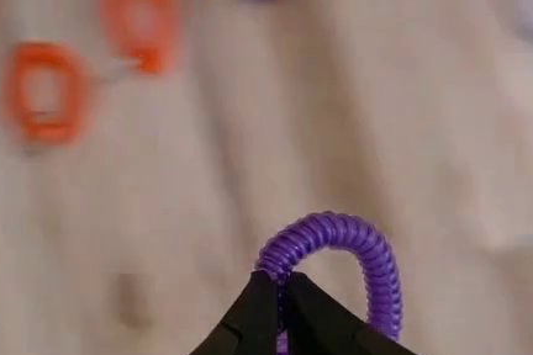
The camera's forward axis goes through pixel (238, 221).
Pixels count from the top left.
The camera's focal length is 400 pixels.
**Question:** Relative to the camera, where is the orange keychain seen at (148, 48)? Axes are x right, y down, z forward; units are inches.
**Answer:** (-2.1, -3.9, 8.9)

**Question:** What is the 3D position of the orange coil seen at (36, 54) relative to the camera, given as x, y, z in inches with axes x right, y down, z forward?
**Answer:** (-4.5, -3.6, 8.7)

